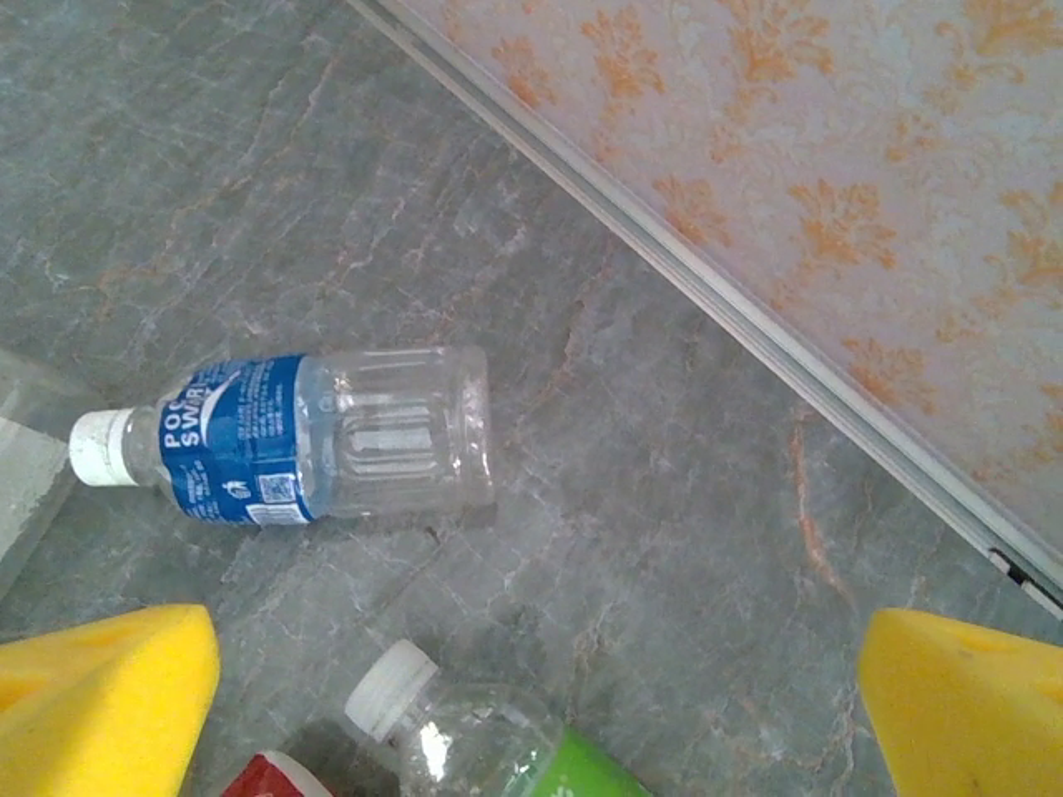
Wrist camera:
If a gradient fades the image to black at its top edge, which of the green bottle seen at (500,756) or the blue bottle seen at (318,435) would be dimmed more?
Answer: The blue bottle
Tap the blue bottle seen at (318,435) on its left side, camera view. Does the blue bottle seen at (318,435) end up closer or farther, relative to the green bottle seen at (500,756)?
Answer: Closer
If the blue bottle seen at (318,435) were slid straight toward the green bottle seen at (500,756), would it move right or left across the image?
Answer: Right
